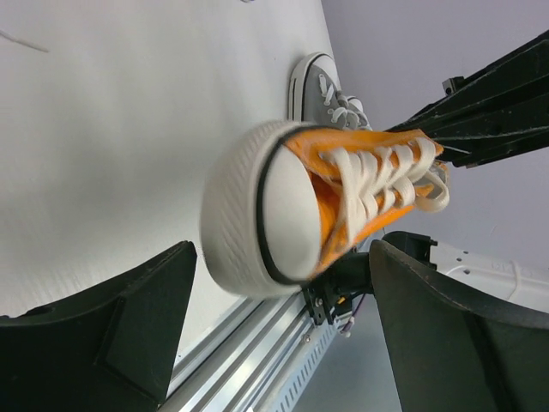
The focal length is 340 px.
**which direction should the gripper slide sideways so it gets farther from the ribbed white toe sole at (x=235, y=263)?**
right

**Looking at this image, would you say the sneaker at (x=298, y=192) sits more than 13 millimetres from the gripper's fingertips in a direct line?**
yes

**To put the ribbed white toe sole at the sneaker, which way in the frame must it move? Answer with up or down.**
up

